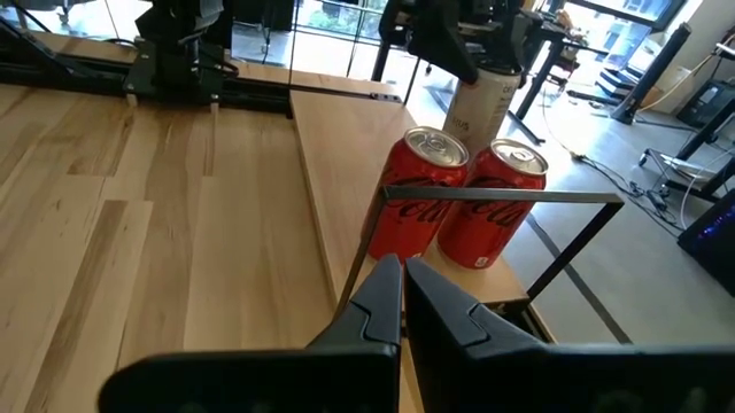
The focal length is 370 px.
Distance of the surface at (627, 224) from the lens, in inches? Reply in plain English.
Seen from the camera, the surface at (627, 224) lies at a depth of 94.6 inches.
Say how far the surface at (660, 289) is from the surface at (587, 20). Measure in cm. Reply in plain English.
Measured point to point, the surface at (660, 289) and the surface at (587, 20) are 319.7 centimeters apart.
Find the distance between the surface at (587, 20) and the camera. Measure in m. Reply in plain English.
The surface at (587, 20) lies at roughly 3.913 meters from the camera.
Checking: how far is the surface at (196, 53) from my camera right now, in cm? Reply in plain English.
From the viewpoint of this photo, the surface at (196, 53) is 53.3 centimeters away.
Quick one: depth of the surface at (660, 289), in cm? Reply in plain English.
The surface at (660, 289) has a depth from the camera of 196.4 centimeters.
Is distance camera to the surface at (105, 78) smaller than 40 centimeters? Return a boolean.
false
